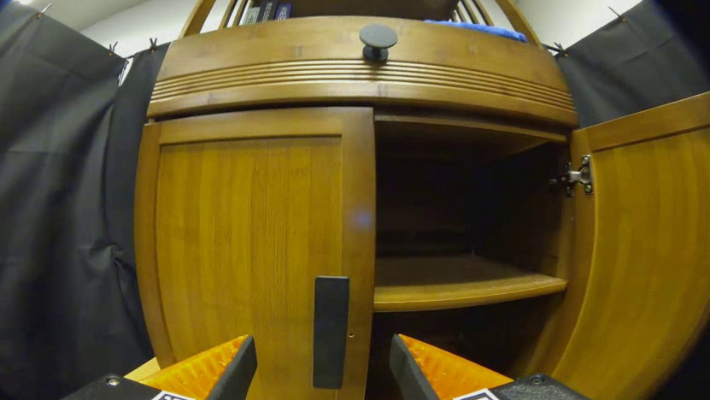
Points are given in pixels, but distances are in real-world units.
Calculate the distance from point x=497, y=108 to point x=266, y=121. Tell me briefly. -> Somewhere around 257 mm.
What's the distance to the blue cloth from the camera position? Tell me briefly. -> Approximately 309 mm.
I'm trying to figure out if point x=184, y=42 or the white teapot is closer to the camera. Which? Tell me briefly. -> There isn't a white teapot in this view.
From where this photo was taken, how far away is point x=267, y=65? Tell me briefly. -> The camera is 258 mm from point x=267, y=65.
